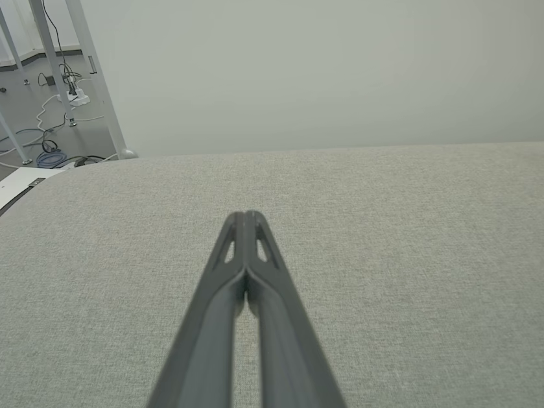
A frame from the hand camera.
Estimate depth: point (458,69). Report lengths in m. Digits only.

0.603

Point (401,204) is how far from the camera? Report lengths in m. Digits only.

0.346

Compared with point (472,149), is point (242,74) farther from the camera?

yep

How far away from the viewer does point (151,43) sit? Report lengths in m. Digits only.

0.565

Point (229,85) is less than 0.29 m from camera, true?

nope

